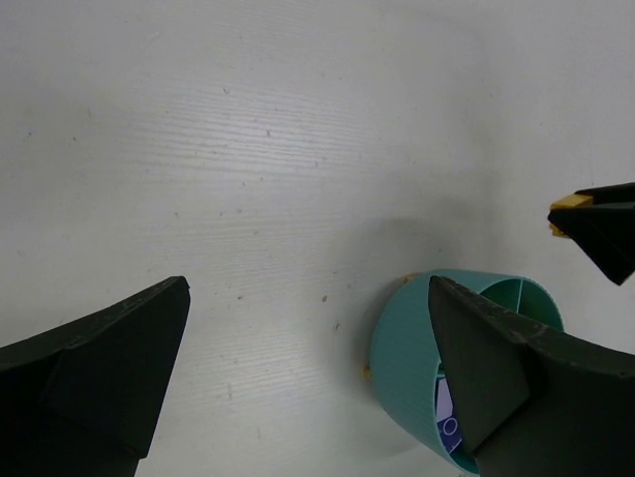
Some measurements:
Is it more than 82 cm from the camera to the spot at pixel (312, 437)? no
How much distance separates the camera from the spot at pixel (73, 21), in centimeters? The depth is 24.1 cm.
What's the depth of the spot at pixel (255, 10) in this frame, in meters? Close to 0.292 m.
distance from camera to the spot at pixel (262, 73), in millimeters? Looks like 296 mm.
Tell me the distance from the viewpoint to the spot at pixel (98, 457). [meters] The camera is 0.092 m from the spot at pixel (98, 457).
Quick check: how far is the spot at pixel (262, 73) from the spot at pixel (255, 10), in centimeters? ~4.5 cm
